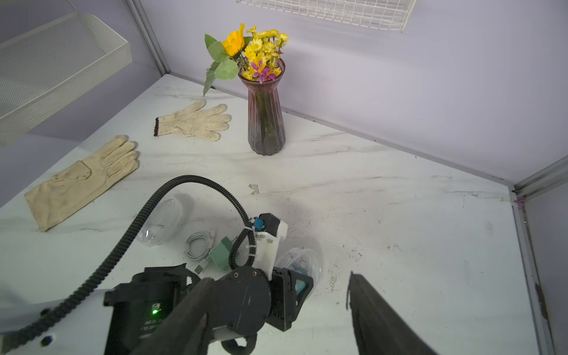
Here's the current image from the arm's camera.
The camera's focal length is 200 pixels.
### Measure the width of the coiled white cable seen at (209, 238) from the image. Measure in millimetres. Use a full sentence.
A grasp on the coiled white cable seen at (209, 238) requires a jaw opening of about 61 millimetres.

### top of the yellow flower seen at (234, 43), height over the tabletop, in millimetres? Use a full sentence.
Measured up from the tabletop, the highest point of the yellow flower seen at (234, 43) is at 270 millimetres.

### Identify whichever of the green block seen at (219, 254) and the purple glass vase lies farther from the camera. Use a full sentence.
Of the green block seen at (219, 254) and the purple glass vase, the camera is farther from the purple glass vase.

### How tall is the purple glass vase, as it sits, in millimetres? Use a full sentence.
The purple glass vase stands 201 millimetres high.

